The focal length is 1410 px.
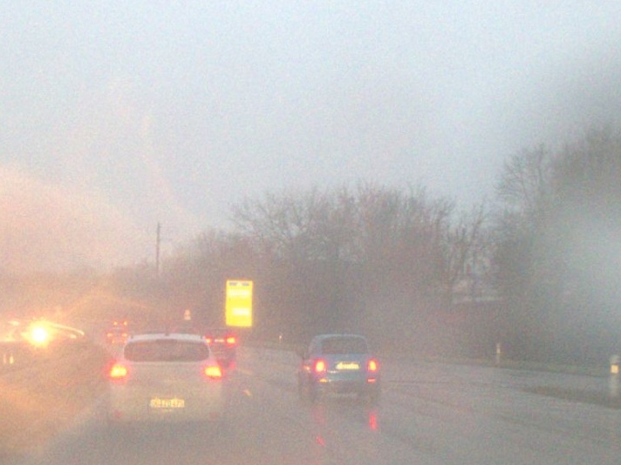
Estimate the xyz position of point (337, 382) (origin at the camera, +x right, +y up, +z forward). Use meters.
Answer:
(0.59, -3.13, 30.64)

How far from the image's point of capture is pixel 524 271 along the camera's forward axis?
245 ft

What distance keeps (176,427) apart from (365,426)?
12290 mm

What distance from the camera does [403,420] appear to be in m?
30.7

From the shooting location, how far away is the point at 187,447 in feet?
61.7

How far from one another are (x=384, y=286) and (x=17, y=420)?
417 inches

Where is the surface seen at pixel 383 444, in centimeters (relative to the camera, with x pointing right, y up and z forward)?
(158, -440, 3054)

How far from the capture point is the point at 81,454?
1859 centimetres

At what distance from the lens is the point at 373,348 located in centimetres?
3085

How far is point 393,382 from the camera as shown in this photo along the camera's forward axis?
30670mm

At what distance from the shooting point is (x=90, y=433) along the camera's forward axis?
18.6 meters

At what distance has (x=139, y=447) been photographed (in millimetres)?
18722

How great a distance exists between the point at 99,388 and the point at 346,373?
12452mm

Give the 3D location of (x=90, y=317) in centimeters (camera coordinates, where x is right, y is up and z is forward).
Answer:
(-297, -109, 1887)

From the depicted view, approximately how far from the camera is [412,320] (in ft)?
101

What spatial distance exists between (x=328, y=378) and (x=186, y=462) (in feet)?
39.1
